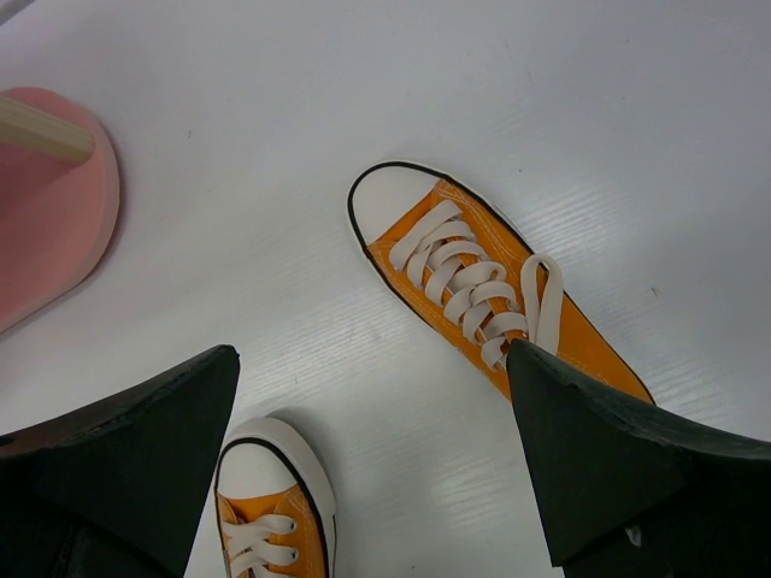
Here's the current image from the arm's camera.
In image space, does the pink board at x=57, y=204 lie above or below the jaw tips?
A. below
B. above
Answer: B
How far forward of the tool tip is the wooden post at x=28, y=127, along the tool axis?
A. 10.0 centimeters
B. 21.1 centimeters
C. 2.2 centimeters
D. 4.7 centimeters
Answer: B
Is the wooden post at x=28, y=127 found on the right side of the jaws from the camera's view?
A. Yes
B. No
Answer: B
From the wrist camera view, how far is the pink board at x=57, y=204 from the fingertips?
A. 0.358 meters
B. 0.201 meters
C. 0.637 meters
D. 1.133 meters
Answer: A
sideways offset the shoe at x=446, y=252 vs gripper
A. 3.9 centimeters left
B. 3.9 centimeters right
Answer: B
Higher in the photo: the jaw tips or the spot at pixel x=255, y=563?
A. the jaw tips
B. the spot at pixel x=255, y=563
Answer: A
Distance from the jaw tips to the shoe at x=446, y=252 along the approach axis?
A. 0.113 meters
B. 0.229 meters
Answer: A
